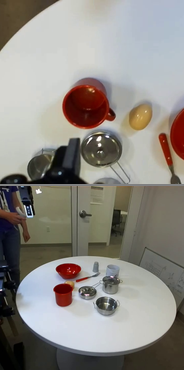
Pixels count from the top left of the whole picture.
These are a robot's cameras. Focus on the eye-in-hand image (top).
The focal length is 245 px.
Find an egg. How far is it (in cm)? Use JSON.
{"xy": [141, 117], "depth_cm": 52.7}
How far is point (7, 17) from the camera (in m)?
1.292
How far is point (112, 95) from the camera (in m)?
0.550
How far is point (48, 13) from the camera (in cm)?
49.2
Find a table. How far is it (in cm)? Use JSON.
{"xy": [36, 67], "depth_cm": 53.6}
